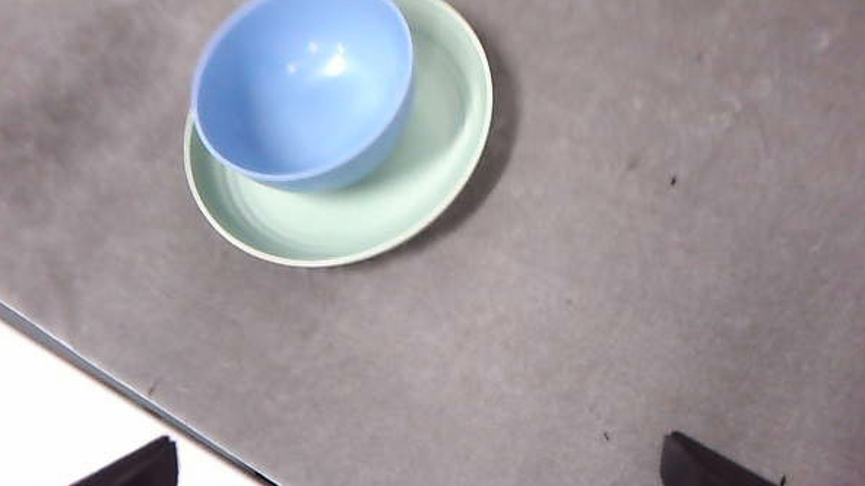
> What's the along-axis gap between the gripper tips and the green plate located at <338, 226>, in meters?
Estimated 0.289 m.
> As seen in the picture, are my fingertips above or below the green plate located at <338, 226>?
The fingertips appear below the green plate located at <338, 226> in the picture.
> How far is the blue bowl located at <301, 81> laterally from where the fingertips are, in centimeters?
Approximately 7.7 cm to the left.
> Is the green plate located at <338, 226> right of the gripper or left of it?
Looks like left.
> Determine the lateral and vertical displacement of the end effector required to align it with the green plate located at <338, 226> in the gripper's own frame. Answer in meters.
Move 0.050 m to the left and 0.034 m down.
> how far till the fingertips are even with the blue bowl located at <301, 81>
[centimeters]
34.9 cm forward.
